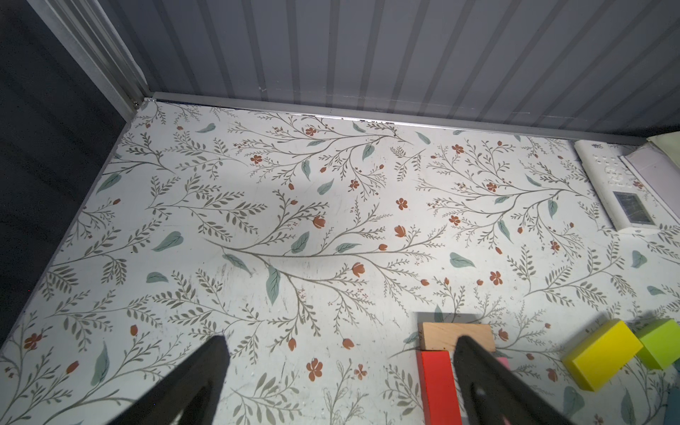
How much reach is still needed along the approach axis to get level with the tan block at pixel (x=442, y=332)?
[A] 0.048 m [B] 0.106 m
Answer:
B
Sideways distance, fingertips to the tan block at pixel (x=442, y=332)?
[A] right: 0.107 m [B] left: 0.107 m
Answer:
A
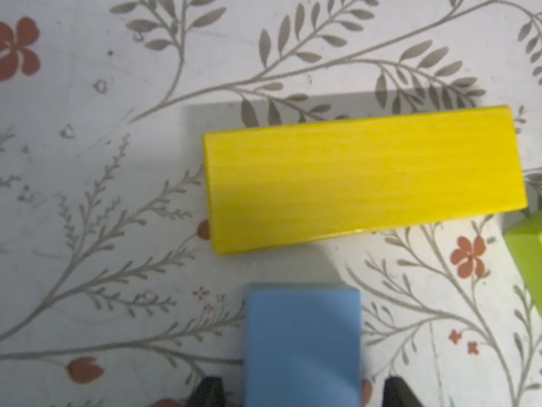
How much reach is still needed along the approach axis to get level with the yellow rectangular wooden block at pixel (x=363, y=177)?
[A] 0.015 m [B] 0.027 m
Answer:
B
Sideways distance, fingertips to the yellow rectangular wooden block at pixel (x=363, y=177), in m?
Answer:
Right: 0.017 m
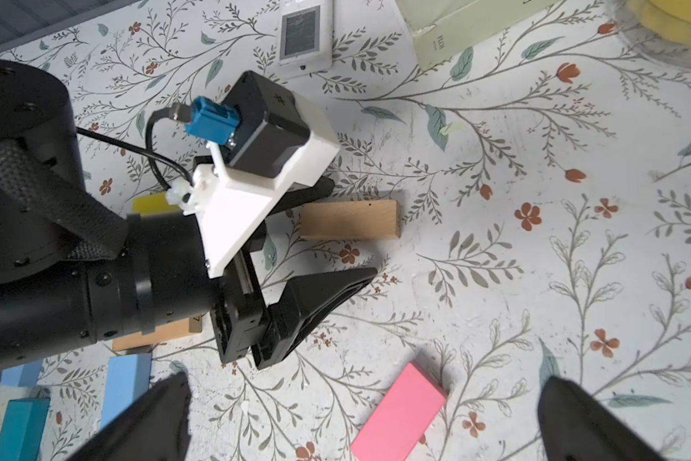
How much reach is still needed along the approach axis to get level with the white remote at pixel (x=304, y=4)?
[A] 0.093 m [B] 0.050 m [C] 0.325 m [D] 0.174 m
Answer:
C
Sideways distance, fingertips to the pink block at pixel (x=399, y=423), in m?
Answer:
Right: 0.016 m
